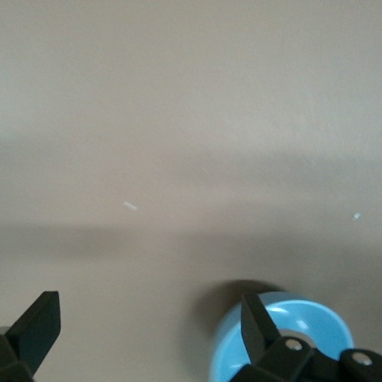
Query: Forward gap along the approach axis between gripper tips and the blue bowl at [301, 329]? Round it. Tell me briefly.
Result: 13 cm from the fingertips.
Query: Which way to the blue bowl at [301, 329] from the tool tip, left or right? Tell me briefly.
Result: Right, judging by the image.
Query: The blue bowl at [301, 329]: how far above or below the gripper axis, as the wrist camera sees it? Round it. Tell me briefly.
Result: About 8 cm down.
